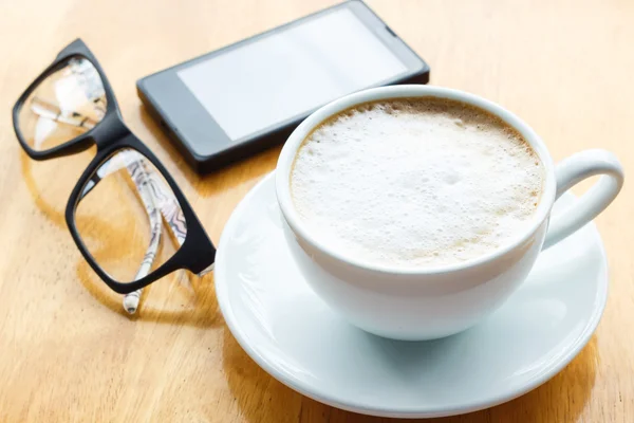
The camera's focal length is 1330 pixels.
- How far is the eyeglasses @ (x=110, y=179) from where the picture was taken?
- The depth is 60.4cm.
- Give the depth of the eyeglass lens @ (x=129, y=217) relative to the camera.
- Maybe 59.3cm.
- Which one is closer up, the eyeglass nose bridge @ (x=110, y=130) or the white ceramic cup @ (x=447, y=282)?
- The closer one is the white ceramic cup.
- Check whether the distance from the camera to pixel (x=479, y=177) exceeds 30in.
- no
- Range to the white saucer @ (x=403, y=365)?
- Around 49.4cm.
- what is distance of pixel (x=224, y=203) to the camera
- Depth: 59.1cm.
